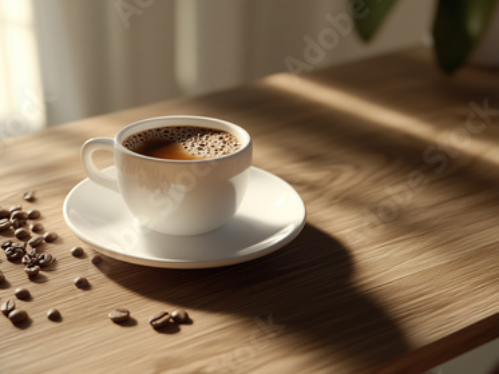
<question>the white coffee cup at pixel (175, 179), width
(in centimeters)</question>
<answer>roughly 7.2 cm</answer>
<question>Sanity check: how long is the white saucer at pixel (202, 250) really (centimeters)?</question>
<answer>Maybe 14.3 cm.</answer>
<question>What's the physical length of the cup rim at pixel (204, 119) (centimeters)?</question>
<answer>Approximately 8.5 cm.</answer>
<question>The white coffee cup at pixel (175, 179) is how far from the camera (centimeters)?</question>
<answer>70.2 cm, roughly.</answer>
